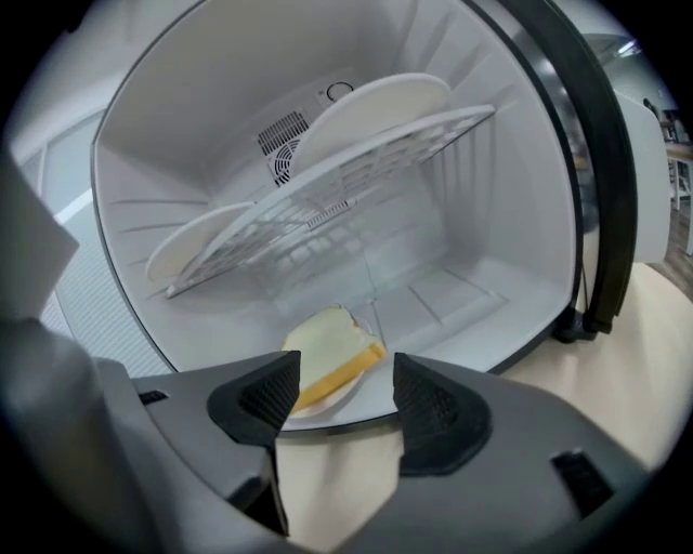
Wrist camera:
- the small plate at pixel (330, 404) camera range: 12.7 cm
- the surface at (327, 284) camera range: 29.3 cm
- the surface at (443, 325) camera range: 14.6 cm
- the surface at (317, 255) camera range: 28.1 cm
